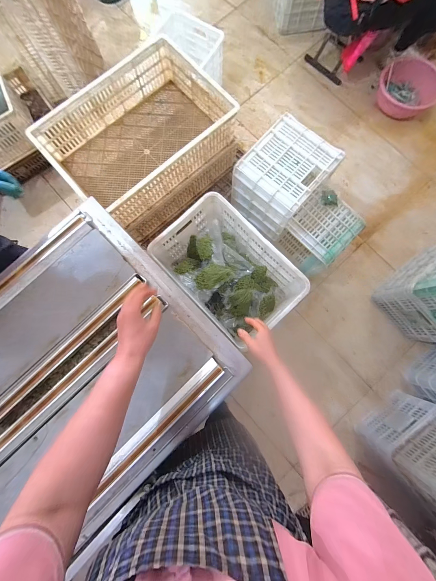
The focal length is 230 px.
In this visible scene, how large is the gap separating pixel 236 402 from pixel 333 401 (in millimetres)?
528

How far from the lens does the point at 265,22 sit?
5.176 ft

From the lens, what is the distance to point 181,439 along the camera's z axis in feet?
1.826

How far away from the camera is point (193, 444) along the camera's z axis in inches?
27.70

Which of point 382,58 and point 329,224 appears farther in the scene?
point 382,58

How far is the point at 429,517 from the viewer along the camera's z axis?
1135mm

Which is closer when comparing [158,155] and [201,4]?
[158,155]

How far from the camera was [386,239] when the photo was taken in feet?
4.514

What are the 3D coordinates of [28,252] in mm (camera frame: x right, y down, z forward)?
(-488, -97, 595)

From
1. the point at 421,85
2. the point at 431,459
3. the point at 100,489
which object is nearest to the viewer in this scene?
the point at 100,489

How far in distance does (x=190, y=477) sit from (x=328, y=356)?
1.082 metres

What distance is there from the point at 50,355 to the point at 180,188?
75.9cm

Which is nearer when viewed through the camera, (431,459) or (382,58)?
(431,459)

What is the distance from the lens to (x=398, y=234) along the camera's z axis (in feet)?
4.486

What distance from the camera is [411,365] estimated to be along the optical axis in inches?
49.09

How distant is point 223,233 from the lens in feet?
3.356

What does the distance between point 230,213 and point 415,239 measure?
120.1cm

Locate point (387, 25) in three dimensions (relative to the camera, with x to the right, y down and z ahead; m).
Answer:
(1.054, -1.646, 1.432)

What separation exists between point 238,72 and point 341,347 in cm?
188.5

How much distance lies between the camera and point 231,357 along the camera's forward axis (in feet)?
1.854

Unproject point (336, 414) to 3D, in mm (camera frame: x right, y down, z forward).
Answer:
(639, 671, 1243)

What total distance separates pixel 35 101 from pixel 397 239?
7.778 ft

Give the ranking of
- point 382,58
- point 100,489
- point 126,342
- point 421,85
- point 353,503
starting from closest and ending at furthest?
point 353,503 → point 126,342 → point 100,489 → point 421,85 → point 382,58
